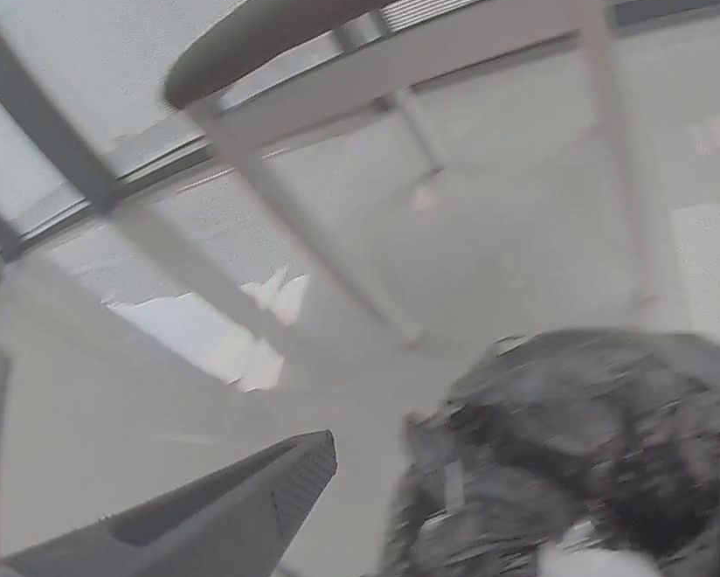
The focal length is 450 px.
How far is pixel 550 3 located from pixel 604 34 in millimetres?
49

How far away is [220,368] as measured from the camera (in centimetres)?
88.1

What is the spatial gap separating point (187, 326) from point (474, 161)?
2.293 feet

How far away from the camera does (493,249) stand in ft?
2.138

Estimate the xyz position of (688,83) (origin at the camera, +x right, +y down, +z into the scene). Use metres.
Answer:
(0.549, -0.354, 0.586)

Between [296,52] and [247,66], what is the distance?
1.47 inches

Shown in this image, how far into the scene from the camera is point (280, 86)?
0.342m

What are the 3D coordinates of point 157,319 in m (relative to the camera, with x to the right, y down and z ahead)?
(-0.488, 0.081, 1.131)

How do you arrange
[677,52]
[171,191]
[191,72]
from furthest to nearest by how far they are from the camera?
[171,191] > [677,52] > [191,72]

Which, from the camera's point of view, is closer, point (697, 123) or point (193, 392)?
point (697, 123)

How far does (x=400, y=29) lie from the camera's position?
28.6 centimetres

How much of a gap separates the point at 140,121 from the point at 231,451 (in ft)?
4.371

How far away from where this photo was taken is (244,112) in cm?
37.5

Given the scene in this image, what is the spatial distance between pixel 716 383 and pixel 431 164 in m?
0.717

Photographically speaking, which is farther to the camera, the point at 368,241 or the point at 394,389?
the point at 368,241

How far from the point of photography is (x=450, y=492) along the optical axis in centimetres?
24.3

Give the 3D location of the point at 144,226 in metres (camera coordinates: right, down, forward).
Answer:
(-0.747, -0.185, 1.589)

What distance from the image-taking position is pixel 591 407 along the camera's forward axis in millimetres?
220

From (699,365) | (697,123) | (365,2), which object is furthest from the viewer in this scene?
(697,123)

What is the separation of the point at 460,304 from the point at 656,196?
0.323 metres

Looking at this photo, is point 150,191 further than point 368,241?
Yes

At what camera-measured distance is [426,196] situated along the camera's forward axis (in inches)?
32.12

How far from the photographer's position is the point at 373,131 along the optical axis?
108.1cm
